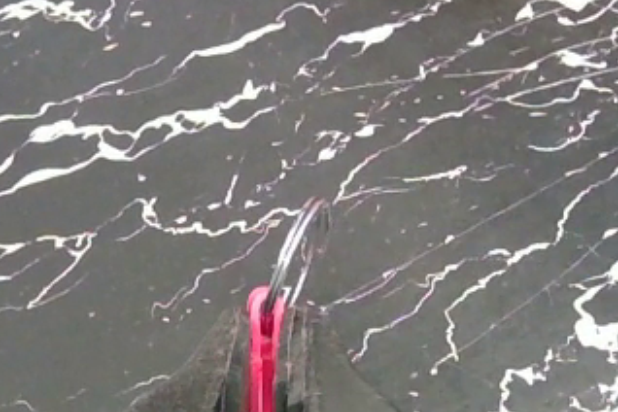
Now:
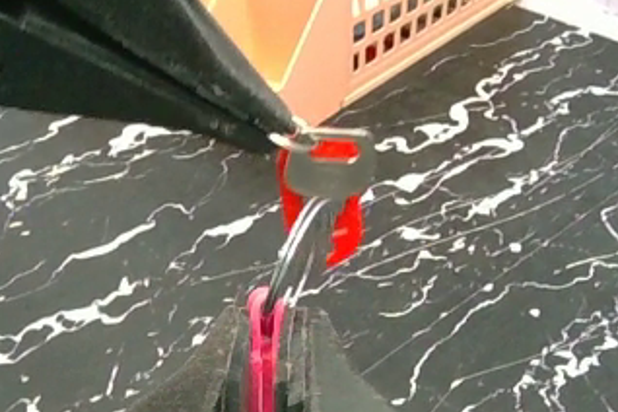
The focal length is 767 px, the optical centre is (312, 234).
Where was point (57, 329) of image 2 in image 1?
[176, 129]
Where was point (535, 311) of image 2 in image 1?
out of view
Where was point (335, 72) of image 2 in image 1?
out of view
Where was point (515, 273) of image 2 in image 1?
out of view
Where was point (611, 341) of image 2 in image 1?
out of view
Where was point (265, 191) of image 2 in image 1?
out of view
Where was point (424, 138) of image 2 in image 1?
out of view
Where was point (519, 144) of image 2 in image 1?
out of view
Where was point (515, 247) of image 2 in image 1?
out of view
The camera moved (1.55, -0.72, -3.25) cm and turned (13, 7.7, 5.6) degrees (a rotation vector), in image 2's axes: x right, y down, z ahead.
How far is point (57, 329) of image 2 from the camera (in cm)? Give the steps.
Match in image 1: (176, 129)
Lens distortion: small
Corrected for the turn = (176, 129) rotated by (-13, -7.7, -5.6) degrees = (65, 323)
Disparity in x = 65 - 57 = 8 px, too small to triangulate
Depth by eye ≈ 37.5 cm
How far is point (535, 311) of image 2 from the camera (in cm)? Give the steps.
Match in image 1: out of view, so can't triangulate
Depth by eye ≈ 37.1 cm
